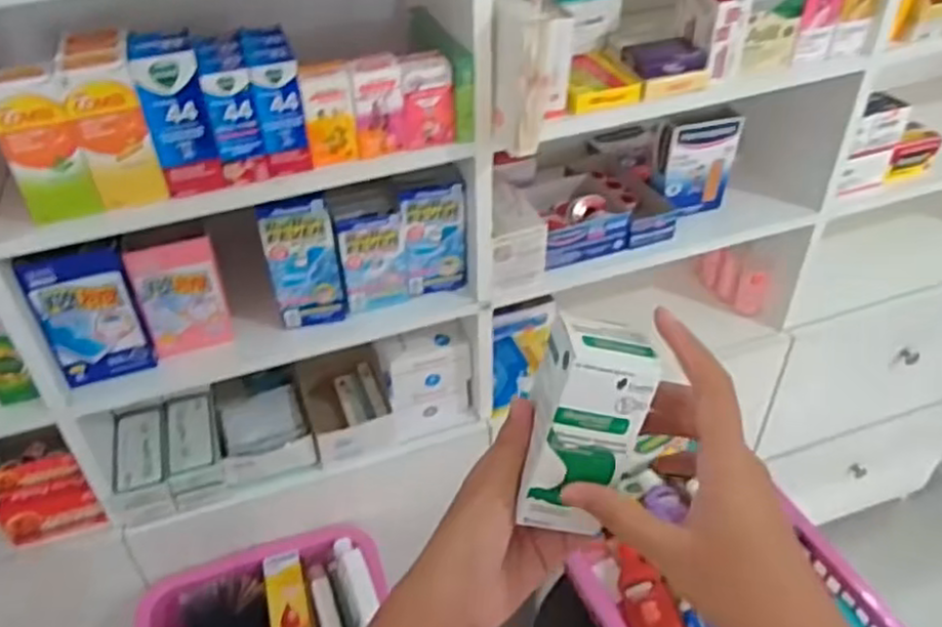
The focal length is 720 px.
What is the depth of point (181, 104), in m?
0.637
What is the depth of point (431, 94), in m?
0.695
